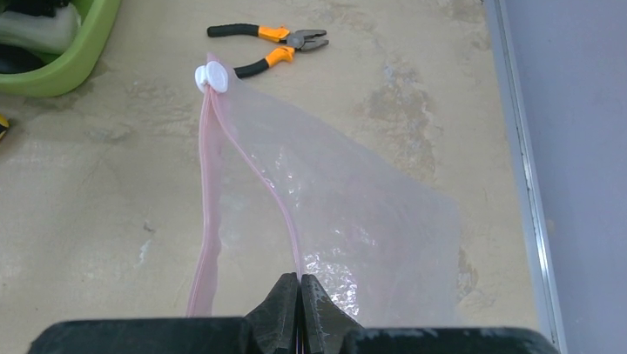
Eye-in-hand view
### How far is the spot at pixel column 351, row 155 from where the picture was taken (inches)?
roughly 17.4 inches

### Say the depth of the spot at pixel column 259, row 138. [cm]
roughly 43.1 centimetres

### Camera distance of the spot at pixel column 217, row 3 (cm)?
roughly 46.2 centimetres

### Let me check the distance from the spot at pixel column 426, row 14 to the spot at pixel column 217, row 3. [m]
roughly 0.275 metres

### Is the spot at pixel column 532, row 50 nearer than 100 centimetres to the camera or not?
yes

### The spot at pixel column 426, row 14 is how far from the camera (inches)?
roughly 20.3 inches

